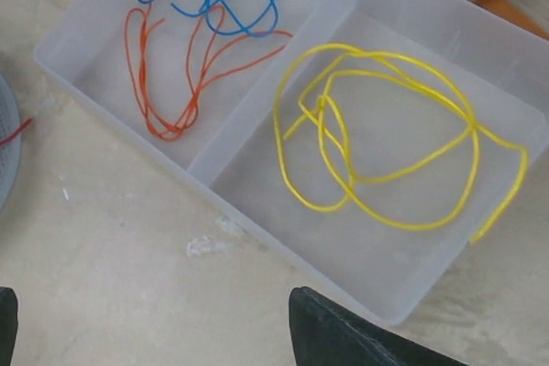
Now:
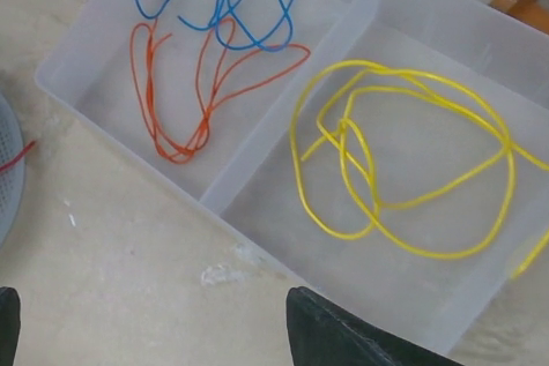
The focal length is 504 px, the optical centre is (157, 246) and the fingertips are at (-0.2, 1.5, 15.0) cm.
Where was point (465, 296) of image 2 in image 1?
[432, 265]
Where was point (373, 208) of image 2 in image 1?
[349, 182]
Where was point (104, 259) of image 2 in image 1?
[95, 230]
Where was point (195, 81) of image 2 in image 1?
[186, 63]
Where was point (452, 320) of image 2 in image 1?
[417, 288]
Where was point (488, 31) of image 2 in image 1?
[457, 20]
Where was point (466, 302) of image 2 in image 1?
[432, 271]
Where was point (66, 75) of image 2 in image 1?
[64, 55]
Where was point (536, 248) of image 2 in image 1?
[492, 219]
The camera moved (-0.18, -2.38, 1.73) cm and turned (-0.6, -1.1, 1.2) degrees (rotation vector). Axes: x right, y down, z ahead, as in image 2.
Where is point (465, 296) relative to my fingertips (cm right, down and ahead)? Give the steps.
In image 1: (432, 265)
Lens distortion: small
Corrected for the turn = (432, 265) rotated by (0.6, 1.1, -1.2) degrees = (445, 254)
Parallax in y = 254 - 296 = -42 px
Pixels from centre = 254 - 246 = 8 px
Depth = (focal length · move down - pixels from centre · move ahead) / parallax = (504 · (-2.38) - 8 · 1.73) / (-42) = (-1199.52 - 13.84) / (-42) = -1213.36 / (-42) = 28.9 cm
Right of the camera ≈ 17.9 cm
Down from the camera ≈ 2.9 cm
From the fingertips = (right, down, depth) - fingertips = (17.9, 2.9, 28.9) - (-0.2, 1.5, 15.0) = (18.1, 1.4, 13.9) cm
Is that point where the fingertips would close? no
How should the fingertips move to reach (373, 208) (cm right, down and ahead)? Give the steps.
In image 1: (349, 182)
Lens distortion: small
Corrected for the turn = (349, 182) rotated by (0.6, 1.1, -1.2) degrees = (359, 172)
Parallax in y = 172 - 208 = -36 px
Pixels from centre = 172 - 246 = -74 px
Depth = (focal length · move down - pixels from centre · move ahead) / parallax = (504 · (-2.38) - (-74) · 1.73) / (-36) = (-1199.52 - (-128.02)) / (-36) = -1071.5 / (-36) = 29.8 cm
Right of the camera = (x - centre x) · depth / focal length = (373 - 157) · 29.8 / 504 = 12.8 cm
Down from the camera = (y - centre y) · depth / focal length = (208 - 246) · 29.8 / 504 = -2.2 cm
From the fingertips = (right, down, depth) - fingertips = (12.8, -2.2, 29.8) - (-0.2, 1.5, 15.0) = (13.0, -3.7, 14.8) cm
Is that point where the fingertips would close? no
